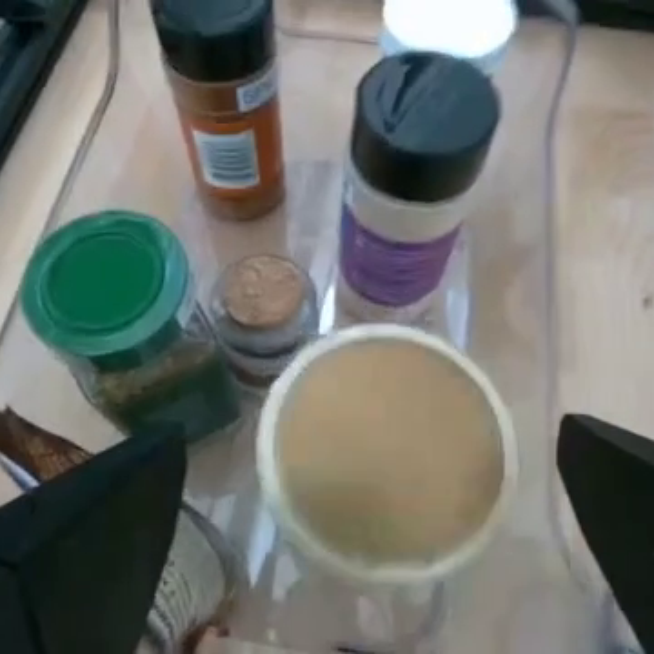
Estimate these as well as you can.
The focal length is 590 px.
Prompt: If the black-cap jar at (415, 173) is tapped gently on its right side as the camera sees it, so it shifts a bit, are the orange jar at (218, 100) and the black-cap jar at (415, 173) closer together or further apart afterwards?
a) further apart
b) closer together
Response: b

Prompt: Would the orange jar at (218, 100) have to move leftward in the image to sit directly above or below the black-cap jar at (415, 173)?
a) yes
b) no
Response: b

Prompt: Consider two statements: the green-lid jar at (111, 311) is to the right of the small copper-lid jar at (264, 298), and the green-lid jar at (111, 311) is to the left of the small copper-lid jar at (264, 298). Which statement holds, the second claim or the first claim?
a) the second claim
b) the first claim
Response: a

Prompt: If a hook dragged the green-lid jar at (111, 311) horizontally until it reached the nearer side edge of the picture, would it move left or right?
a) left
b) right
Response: a

